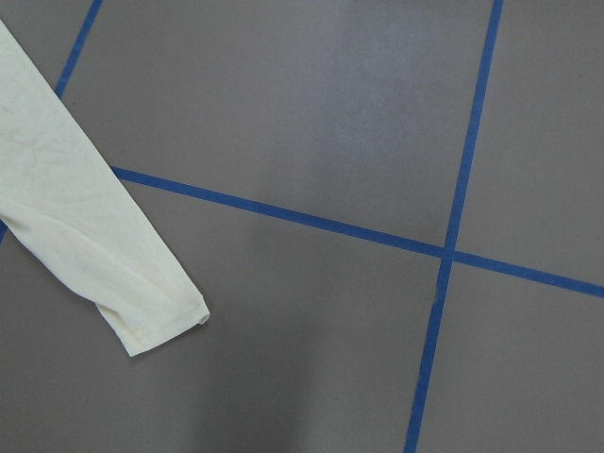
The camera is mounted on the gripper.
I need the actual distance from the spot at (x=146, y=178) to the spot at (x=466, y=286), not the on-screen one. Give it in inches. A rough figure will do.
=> 12
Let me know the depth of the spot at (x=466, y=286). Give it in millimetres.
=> 384
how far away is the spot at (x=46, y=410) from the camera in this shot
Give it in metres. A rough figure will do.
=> 0.37
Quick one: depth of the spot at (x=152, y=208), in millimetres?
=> 402
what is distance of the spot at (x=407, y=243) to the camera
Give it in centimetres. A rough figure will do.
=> 39
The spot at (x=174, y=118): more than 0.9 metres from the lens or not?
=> nope
